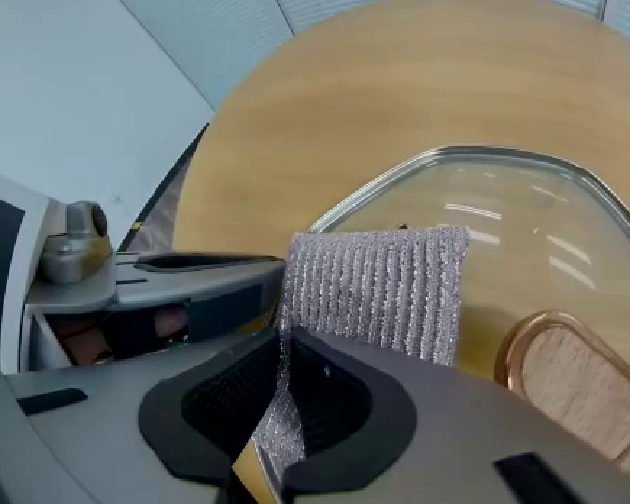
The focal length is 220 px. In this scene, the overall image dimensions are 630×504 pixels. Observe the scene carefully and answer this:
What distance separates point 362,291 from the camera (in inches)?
4.43

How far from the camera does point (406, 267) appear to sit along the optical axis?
108 mm

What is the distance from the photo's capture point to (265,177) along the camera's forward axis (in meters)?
0.210

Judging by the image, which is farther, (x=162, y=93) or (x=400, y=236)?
(x=162, y=93)

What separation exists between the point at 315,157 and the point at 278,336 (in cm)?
16.3

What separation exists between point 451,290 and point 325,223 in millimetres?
91

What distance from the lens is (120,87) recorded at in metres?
0.860

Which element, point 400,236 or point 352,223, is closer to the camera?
point 400,236

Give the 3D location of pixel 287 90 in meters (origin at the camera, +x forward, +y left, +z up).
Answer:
(0.268, 0.034, 0.237)

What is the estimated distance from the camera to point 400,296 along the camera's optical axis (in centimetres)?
10.7

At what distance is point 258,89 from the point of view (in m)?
0.305

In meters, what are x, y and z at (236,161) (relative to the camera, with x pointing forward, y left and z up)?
(0.239, 0.094, 0.110)

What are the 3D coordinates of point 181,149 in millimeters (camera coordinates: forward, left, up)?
(1480, 1099, 844)

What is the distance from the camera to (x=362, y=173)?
17.3cm

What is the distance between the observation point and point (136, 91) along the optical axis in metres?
0.957

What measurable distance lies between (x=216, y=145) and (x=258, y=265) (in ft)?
0.821

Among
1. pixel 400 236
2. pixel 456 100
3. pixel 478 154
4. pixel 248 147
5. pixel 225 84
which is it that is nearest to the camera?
pixel 400 236

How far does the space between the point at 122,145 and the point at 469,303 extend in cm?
195.6

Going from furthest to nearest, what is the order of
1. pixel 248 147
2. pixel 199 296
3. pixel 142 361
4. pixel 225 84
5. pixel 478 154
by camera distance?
pixel 225 84 → pixel 248 147 → pixel 478 154 → pixel 199 296 → pixel 142 361

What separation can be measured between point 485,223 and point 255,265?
148 millimetres

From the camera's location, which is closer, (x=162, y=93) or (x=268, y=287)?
(x=268, y=287)

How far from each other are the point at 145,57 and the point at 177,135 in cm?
64.7

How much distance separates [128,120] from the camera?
3.400 ft
